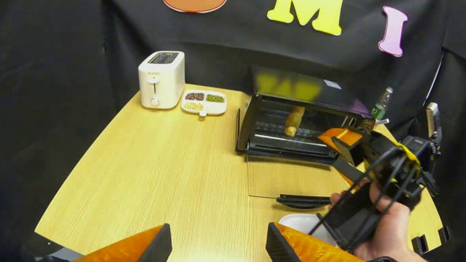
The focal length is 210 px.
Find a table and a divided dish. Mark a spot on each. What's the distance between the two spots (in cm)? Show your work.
Table: at (173, 174), depth: about 46.9 cm
Divided dish: at (204, 102), depth: about 72.1 cm
Gap in the image plane: about 23.7 cm
Depth gap = 72.1 - 46.9 = 25.2 cm
Straight-line distance = sqrt(gap in the image plane^2 + depth gap^2) = sqrt(23.7^2 + 25.2^2) = 34.6 cm
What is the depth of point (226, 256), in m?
0.330
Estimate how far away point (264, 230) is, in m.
0.386
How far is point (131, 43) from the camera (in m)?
0.777
